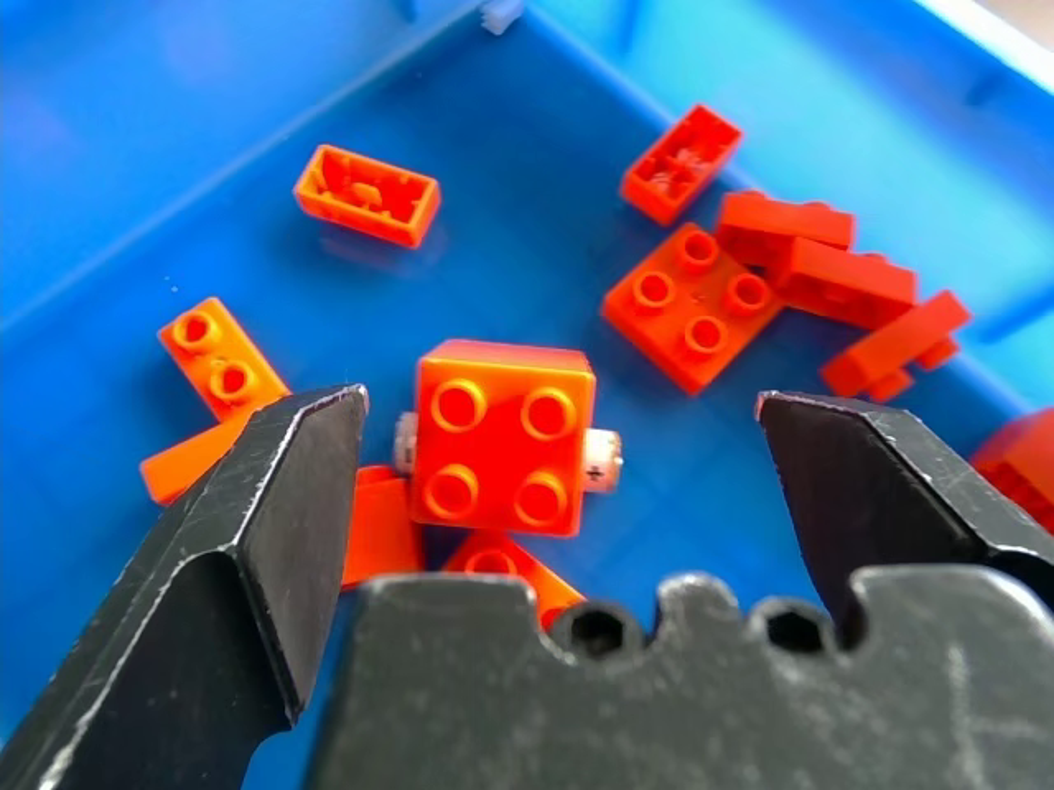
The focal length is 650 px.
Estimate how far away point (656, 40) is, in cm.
17.9
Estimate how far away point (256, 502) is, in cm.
6.4
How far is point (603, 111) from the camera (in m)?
0.177
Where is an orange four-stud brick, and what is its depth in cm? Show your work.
Pixel: (503, 438)
Endpoints: (418, 430), (583, 445)
Size in the image = √((583 - 418)² + (445 - 430)²) = 166 px
Physical size ≈ 3.1 cm
Depth = focal length × physical size / size in the image = 650 × 3.1 / 166 = 12.1 cm
